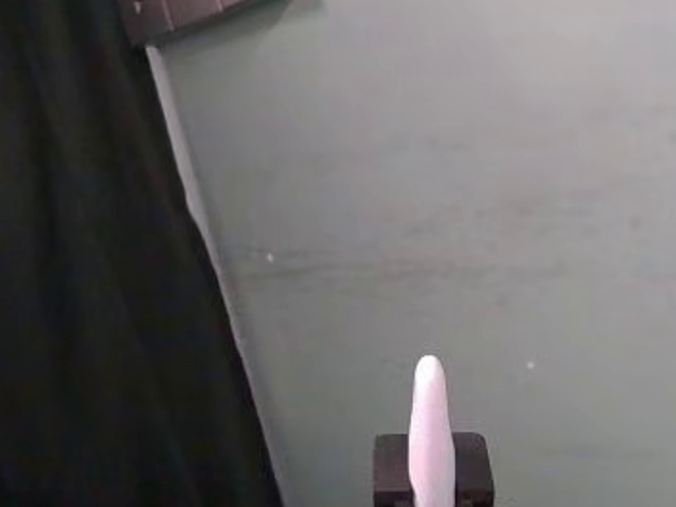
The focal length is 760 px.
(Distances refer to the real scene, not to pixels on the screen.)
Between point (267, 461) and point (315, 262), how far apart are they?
29.9cm

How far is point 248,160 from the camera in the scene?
36.82 inches

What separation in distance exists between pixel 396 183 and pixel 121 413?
1.558 feet

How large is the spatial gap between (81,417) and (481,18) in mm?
683

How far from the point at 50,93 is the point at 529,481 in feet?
2.345

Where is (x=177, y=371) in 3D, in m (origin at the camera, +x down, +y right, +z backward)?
(0.150, -0.205, -1.005)

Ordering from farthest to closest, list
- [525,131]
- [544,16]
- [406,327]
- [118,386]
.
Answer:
[118,386] → [406,327] → [525,131] → [544,16]

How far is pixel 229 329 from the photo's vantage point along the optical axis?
1.007 m

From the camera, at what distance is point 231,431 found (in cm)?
101.3

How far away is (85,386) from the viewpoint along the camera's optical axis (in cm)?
97.9

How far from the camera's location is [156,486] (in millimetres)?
1023

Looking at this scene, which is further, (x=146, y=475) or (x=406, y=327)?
(x=146, y=475)

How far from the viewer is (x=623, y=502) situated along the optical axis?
2.517 ft

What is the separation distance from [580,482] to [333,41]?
531mm

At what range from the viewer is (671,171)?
2.104 ft

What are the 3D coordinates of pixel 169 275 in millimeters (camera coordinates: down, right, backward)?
(26, -213, -983)

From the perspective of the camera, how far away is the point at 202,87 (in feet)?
3.101

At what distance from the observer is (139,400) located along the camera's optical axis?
3.296ft

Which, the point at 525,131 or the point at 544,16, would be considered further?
the point at 525,131

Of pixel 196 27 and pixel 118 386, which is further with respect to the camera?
pixel 118 386

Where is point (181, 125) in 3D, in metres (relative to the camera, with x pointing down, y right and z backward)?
(-0.168, -0.204, -0.988)

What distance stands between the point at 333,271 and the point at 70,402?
36.8 centimetres

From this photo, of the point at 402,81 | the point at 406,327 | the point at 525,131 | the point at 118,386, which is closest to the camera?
the point at 525,131
